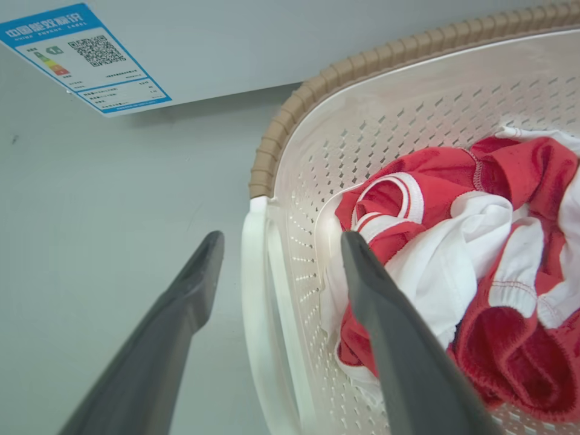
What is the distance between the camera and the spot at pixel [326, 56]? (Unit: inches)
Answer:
~9.3 in.
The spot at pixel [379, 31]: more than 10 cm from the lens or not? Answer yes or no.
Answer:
Yes.
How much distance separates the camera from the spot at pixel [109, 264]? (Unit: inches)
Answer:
~10.4 in.
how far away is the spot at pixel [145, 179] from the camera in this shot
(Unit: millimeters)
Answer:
~275 mm.
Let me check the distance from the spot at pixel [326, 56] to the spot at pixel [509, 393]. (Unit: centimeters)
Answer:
~26.3 cm.
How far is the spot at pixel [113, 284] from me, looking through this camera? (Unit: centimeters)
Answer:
~26.2 cm.
